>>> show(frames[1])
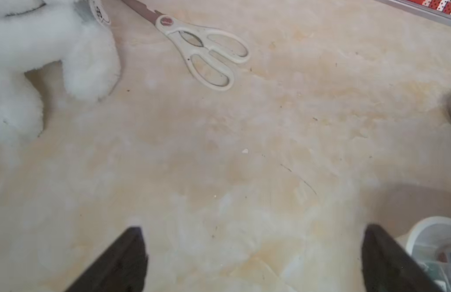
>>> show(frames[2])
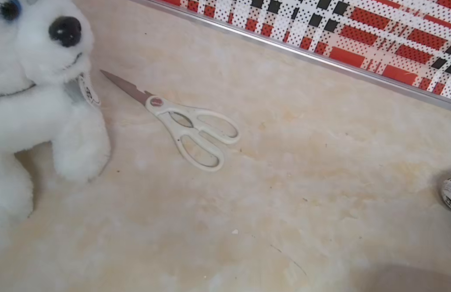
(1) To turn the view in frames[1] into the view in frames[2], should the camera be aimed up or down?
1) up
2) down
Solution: 1
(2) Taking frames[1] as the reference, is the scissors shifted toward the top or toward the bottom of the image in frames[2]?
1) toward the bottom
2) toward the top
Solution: 1
